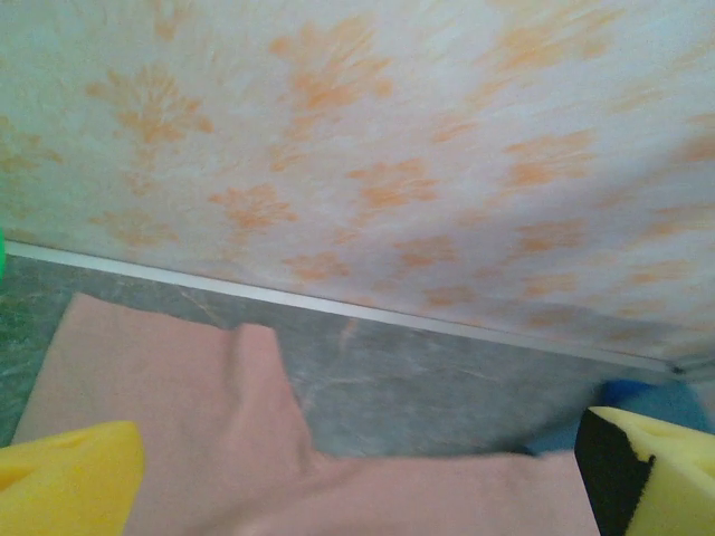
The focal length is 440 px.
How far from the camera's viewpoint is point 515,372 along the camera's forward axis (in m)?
0.49

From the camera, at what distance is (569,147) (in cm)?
24.9

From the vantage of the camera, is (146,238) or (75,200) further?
(146,238)

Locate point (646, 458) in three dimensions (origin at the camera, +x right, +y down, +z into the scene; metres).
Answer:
(0.048, 0.031, 0.071)

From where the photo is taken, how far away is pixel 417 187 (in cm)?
28.0

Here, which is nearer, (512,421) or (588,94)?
(588,94)

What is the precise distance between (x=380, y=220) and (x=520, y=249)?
0.409 ft

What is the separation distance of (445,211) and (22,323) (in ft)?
0.97

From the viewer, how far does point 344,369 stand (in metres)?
0.39

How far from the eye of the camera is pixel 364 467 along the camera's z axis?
363 millimetres

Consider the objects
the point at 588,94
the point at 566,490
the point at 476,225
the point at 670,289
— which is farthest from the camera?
the point at 670,289

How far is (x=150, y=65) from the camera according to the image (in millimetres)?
199

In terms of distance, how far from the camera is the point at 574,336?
0.55 m

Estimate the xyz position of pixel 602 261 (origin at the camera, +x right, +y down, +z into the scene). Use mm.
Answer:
(216, -6, 376)

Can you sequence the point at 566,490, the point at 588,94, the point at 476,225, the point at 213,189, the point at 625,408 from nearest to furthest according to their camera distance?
the point at 588,94 → the point at 213,189 → the point at 476,225 → the point at 566,490 → the point at 625,408

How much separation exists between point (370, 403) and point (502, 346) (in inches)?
7.45

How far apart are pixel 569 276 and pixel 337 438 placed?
25.2cm

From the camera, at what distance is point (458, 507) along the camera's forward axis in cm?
38.8

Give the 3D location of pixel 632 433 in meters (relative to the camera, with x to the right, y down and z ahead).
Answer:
(0.049, 0.029, 0.076)

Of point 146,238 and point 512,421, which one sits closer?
point 146,238

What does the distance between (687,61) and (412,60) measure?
0.13 meters

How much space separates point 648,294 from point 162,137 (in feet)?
1.51

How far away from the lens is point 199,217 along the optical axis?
30.6 cm
